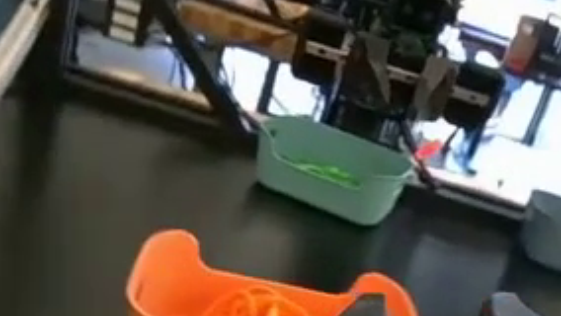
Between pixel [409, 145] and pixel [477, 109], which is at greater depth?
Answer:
pixel [409, 145]
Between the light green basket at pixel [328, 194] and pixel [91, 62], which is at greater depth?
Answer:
pixel [91, 62]
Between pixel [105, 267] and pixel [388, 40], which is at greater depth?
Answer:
pixel [388, 40]
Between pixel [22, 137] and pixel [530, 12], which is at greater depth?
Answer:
pixel [530, 12]
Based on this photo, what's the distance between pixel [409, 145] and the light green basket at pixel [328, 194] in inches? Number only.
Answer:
5.9
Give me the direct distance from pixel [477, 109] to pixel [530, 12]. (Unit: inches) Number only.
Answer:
126.3
